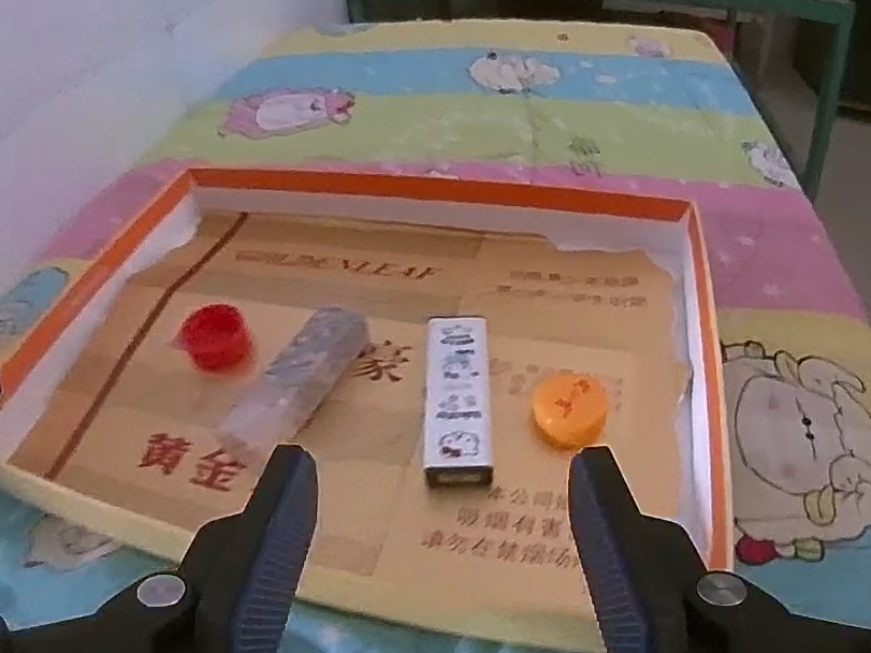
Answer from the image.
Pretend the robot grabs the orange-rimmed shallow box @ (713, 372) and brings it to the orange cap @ (570, 411). Does the gripper carry it left or right in the frame?

left

Going by the photo, to move the orange cap @ (570, 411) to where the red cap @ (216, 336) is, would you go right or left?

left

The orange-rimmed shallow box @ (713, 372) is where the white patterned rectangular case @ (458, 401) has to end up. Which way does it move, left or right?

right

